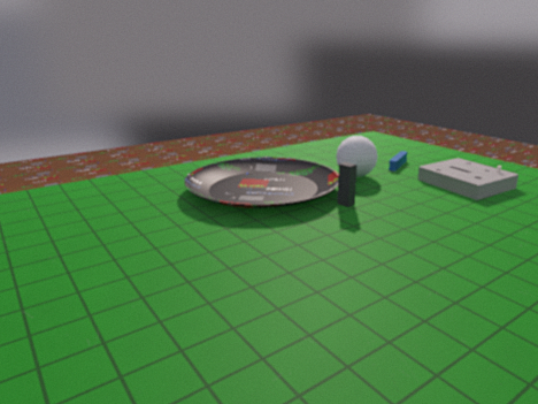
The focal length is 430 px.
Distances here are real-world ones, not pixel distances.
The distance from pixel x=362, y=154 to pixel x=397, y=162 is 103mm.
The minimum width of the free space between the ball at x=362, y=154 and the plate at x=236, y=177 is 17mm.
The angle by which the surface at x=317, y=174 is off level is 26 degrees.
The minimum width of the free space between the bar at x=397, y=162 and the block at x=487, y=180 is 53mm.
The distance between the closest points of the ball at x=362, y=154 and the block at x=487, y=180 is 67mm.
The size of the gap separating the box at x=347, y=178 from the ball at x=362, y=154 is 88mm.
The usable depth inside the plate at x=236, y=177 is 17mm.
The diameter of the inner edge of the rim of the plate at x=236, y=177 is 223mm.
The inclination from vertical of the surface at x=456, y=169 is 90 degrees.
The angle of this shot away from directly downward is 69 degrees.
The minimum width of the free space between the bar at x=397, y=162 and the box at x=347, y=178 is 180mm.
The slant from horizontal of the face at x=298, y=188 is 0 degrees.
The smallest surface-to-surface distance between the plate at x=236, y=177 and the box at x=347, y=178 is 8mm.
